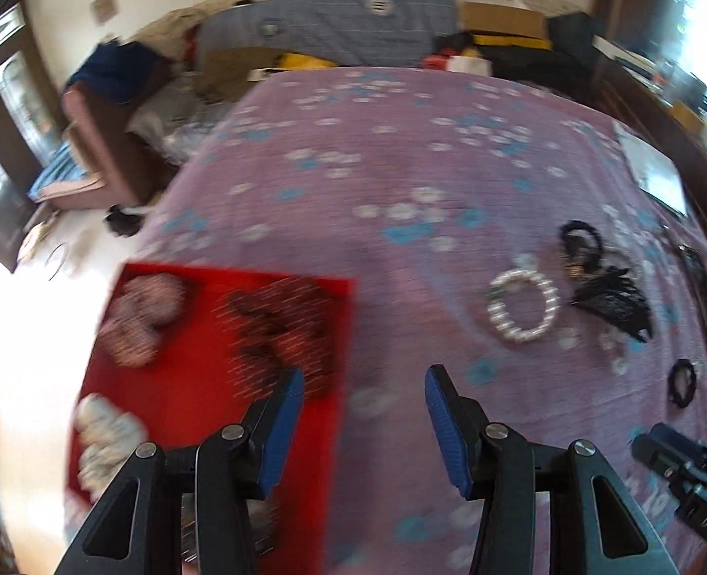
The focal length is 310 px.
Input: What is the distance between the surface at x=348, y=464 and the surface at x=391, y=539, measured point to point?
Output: approx. 6.5 centimetres
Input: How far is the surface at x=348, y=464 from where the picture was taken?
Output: approx. 18.8 centimetres
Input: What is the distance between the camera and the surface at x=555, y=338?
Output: approx. 21.9 centimetres
